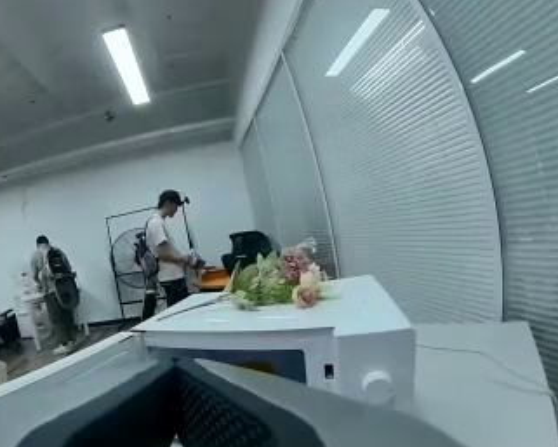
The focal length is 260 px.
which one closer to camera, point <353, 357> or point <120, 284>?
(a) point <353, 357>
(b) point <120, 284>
a
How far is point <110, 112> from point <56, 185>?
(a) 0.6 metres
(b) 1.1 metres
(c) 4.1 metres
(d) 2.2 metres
d
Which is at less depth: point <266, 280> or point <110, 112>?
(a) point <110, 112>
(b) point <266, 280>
b
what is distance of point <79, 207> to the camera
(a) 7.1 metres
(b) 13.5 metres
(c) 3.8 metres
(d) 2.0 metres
c
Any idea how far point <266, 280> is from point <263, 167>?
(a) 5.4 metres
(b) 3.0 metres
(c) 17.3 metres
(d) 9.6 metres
b
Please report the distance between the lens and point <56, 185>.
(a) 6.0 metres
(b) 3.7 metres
b
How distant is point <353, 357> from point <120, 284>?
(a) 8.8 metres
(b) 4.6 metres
b
